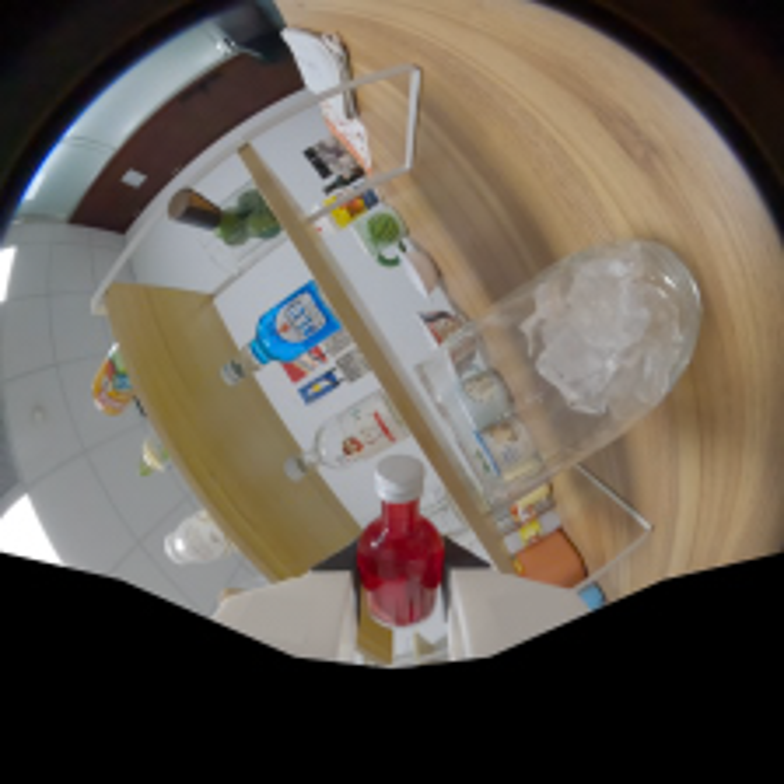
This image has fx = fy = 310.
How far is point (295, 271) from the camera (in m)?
1.89
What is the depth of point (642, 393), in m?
0.08
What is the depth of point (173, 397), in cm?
21.1
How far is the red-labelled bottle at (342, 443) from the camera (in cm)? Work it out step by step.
Physical span ≈ 3.0 cm
Endpoints: (329, 421), (352, 460)
Span in the image = √((352 − 329)² + (460 − 421)²) = 45 px
Distance = focal length × physical span / span in the image = 310 × 3.0 / 45 = 20.7 cm
